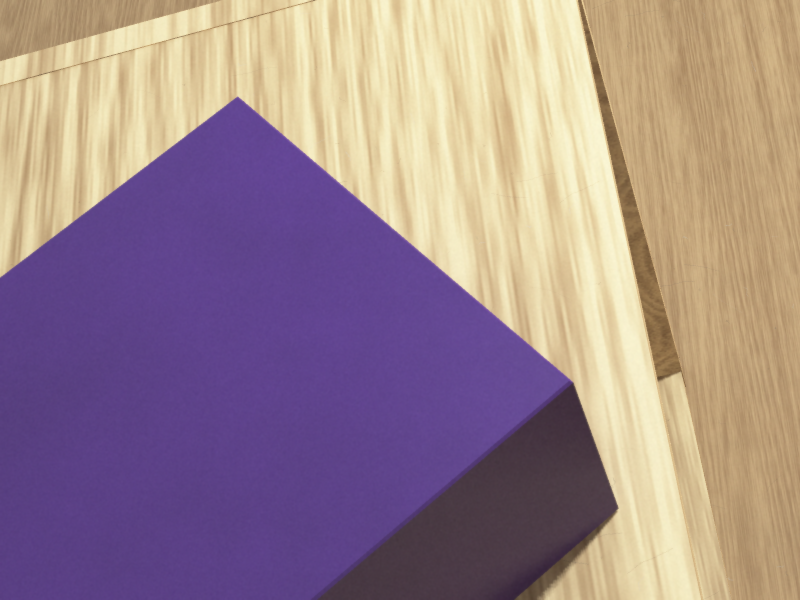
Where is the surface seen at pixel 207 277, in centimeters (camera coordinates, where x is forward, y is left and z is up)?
(53.4, 5.9, 0.7)

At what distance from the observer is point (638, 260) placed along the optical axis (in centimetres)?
85.4

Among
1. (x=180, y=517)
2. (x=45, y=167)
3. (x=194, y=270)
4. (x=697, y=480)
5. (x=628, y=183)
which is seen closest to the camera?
(x=180, y=517)

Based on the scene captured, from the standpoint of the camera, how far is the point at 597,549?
522 millimetres

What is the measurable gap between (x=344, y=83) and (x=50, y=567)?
0.258 m

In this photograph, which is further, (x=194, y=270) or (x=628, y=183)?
(x=628, y=183)

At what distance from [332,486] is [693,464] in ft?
1.487

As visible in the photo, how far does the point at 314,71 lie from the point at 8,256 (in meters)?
0.139

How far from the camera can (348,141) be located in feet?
2.146

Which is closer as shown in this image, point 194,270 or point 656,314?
point 194,270

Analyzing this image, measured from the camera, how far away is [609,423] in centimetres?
54.8

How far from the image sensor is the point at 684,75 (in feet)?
3.531

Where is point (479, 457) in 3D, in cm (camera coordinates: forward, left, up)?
(46.8, -2.1, -4.2)

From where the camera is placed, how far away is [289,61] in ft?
2.263

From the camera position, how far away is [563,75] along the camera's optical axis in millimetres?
643

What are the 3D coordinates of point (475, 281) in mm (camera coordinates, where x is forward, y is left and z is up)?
(597, -26, 6)

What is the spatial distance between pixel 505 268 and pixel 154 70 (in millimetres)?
196

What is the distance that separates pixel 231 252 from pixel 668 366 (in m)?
0.437

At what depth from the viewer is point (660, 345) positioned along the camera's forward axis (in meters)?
0.910

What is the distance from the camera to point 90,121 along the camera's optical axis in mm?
702

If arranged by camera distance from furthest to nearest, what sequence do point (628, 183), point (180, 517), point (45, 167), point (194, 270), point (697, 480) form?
1. point (697, 480)
2. point (628, 183)
3. point (45, 167)
4. point (194, 270)
5. point (180, 517)

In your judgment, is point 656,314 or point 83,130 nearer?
point 83,130

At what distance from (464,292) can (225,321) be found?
74 millimetres
